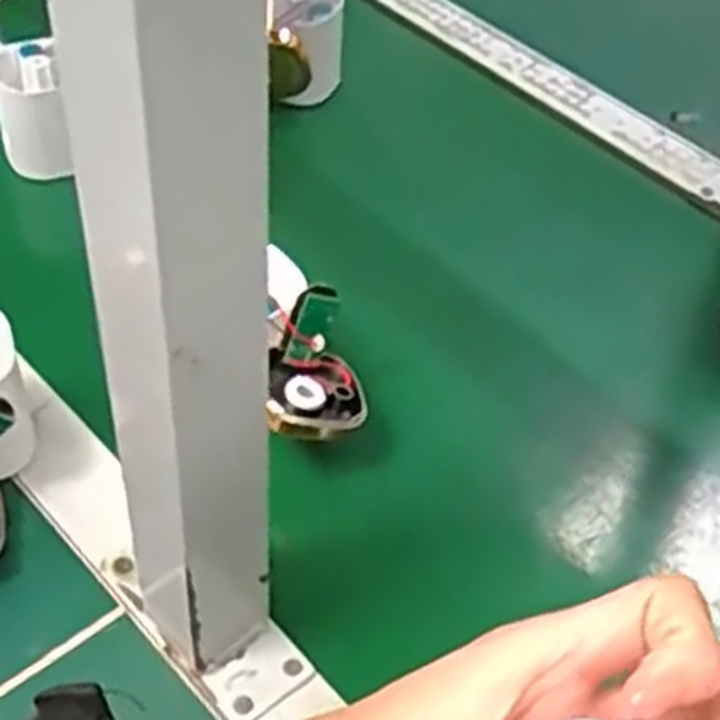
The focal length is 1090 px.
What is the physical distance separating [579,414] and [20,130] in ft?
1.24

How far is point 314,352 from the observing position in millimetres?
531

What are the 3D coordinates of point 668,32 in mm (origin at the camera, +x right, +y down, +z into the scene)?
(259, -275, 900)

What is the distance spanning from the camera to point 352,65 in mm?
756

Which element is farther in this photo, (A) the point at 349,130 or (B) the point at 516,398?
(A) the point at 349,130

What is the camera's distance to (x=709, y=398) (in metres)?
0.62

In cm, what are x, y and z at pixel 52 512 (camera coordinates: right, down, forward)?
(-14.2, 7.0, 51.3)

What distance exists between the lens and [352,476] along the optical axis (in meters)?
0.54

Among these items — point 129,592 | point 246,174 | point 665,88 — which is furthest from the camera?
point 665,88

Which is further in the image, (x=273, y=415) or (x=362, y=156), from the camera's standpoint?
(x=362, y=156)

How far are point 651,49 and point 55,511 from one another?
651 millimetres

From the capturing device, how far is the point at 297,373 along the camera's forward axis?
1.743 feet

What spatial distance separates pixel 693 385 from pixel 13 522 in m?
0.37

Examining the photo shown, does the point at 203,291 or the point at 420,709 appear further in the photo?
the point at 203,291

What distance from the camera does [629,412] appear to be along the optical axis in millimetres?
617

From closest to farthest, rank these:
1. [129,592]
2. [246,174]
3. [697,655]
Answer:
[697,655]
[246,174]
[129,592]

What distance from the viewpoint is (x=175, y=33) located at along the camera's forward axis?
0.25 meters

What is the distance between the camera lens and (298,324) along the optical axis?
516 millimetres

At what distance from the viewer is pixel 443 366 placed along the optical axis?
0.61 meters

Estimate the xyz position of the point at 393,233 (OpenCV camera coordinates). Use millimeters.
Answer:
(21, -78, 672)

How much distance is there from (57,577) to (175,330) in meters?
0.22

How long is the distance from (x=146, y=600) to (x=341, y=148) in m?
0.35
